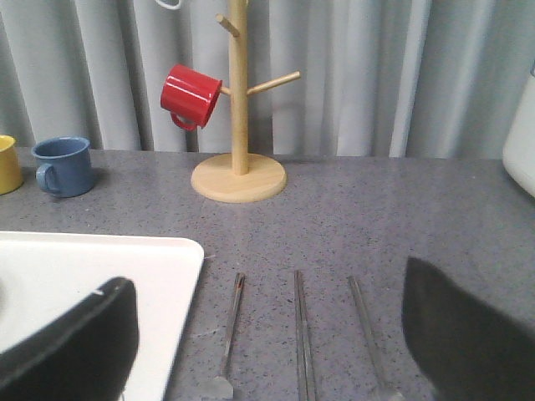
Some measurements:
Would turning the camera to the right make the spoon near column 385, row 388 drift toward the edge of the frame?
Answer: no
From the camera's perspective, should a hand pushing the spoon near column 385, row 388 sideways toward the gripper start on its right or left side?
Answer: right
